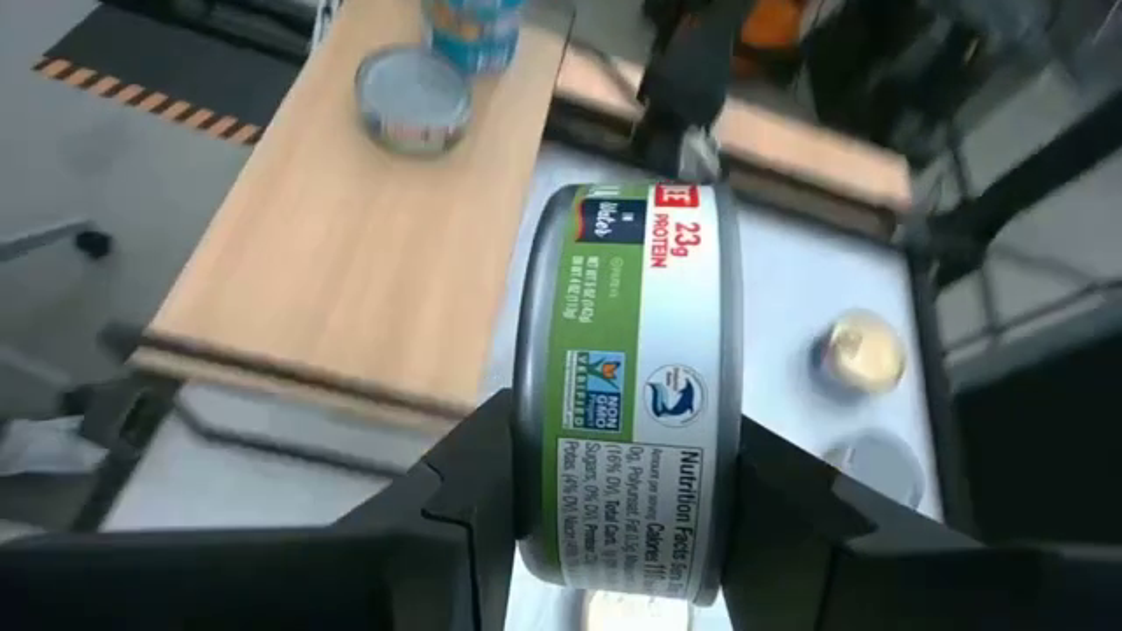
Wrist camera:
Tell me if the gold-lidded tin @ (859, 349) would slide into a 4 cm opening without touching the sides. Return JSON.
Answer: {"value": false}
Can you estimate how wide the silver-lidded tin @ (411, 86) actually is (cm)? Roughly is fine. Return JSON.
Answer: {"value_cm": 8}
Which is the more distant of the silver-lidded tin @ (411, 86) and the gold-lidded tin @ (859, 349)? Return JSON.
Answer: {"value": "gold-lidded tin"}
Using depth, how far is the gold-lidded tin @ (859, 349) from the green label @ (593, 333) (cm)? Roughly is fine. Return JSON.
Answer: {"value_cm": 59}
